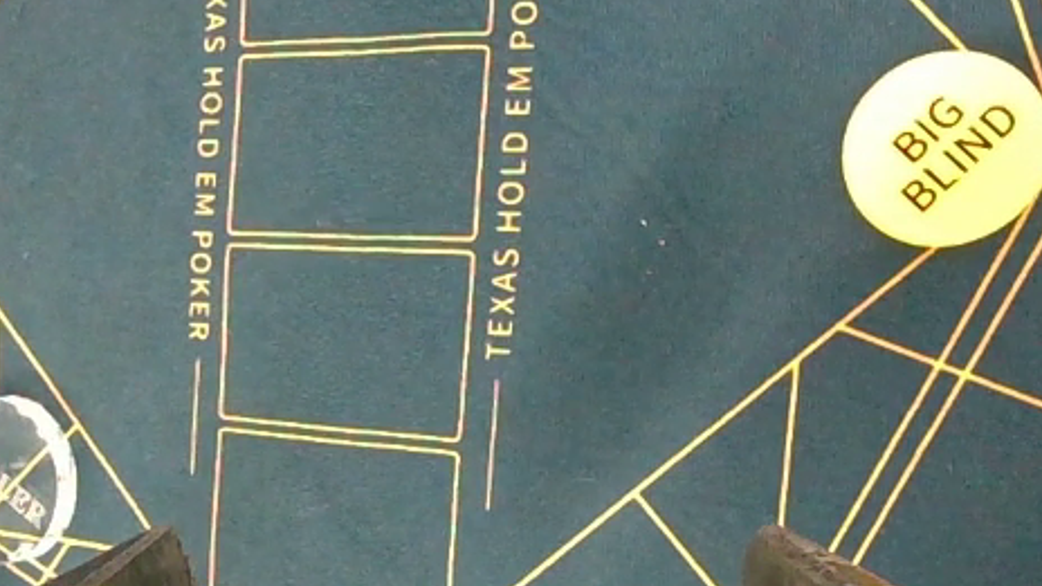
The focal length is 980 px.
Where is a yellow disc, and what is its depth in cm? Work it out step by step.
Position in the image: (951, 124)
Edges: (948, 52), (948, 245)
Size in pixels = 245 - 52 = 193 px
Actual size ≈ 5.1 cm
Distance from the camera = focal length × actual size / size in pixels = 980 × 5.1 / 193 = 25.9 cm
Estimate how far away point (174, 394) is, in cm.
34.2
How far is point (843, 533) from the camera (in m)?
0.272
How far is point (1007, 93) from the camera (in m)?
0.249
